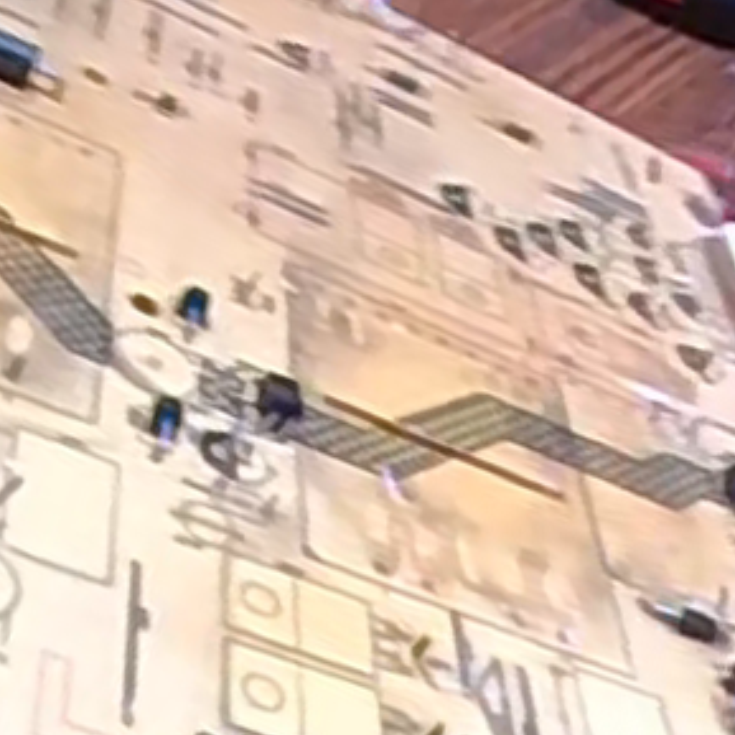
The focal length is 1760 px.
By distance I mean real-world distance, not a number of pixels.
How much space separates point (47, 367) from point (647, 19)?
0.278 metres

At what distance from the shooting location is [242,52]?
0.280 metres

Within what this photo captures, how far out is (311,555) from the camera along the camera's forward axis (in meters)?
0.189

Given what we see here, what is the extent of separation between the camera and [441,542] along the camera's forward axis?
7.99 inches

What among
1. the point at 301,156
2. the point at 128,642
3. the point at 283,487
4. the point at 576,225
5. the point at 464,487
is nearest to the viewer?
the point at 128,642

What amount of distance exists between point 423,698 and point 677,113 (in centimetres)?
25.0

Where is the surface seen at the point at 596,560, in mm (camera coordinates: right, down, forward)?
(28, 24, 219)

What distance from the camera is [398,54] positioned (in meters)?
0.313

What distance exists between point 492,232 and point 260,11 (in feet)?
0.191

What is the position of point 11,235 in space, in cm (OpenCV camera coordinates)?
(-4.1, -1.5, 20.6)

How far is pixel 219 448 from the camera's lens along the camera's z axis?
0.196m

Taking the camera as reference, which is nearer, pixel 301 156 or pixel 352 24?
pixel 301 156

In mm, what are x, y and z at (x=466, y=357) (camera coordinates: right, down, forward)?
(14, -1, 243)

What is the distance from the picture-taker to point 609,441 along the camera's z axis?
0.247 meters

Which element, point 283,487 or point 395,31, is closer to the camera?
point 283,487

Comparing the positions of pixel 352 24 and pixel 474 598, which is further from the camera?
pixel 352 24

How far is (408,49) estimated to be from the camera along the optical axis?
0.317 m

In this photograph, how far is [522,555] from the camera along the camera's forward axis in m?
0.211

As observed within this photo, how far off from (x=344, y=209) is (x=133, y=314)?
0.191ft

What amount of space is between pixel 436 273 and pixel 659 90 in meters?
0.174

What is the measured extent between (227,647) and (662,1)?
29.8cm

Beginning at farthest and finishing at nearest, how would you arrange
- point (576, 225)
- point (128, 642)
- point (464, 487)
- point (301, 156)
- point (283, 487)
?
point (576, 225)
point (301, 156)
point (464, 487)
point (283, 487)
point (128, 642)

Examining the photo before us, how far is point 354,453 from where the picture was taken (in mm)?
209
